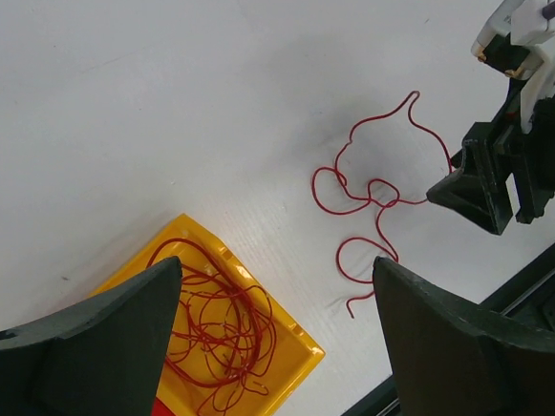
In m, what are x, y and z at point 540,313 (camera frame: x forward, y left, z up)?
(0.476, -0.343, -0.138)

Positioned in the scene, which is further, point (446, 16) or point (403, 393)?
point (446, 16)

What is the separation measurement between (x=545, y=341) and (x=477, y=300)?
0.451 meters

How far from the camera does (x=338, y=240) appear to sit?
0.423 metres

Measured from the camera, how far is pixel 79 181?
0.363 meters

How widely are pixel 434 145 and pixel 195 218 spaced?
1.011 ft

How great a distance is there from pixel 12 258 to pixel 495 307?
0.543 meters

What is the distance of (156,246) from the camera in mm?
341

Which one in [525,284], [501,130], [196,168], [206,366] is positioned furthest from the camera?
[525,284]

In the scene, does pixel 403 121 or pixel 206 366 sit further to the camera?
pixel 403 121

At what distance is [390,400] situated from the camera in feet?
1.362

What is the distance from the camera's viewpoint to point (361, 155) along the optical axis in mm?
444

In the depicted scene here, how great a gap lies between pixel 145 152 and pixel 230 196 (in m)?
0.096

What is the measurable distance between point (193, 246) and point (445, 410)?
28.9 centimetres

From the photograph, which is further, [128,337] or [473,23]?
[473,23]

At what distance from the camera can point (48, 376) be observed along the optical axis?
0.065 m

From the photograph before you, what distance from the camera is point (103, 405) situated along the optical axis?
0.277 feet

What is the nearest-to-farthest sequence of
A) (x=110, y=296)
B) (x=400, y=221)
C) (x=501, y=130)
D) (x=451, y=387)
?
(x=451, y=387)
(x=110, y=296)
(x=501, y=130)
(x=400, y=221)

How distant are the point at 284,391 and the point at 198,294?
0.406 feet

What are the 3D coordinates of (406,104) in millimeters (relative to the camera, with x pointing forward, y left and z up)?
(470, -161, 129)

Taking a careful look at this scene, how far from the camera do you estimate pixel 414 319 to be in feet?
0.341

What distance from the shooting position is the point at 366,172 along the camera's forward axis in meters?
0.443

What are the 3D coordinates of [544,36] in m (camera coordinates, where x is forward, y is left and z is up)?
(0.222, -0.157, 0.101)
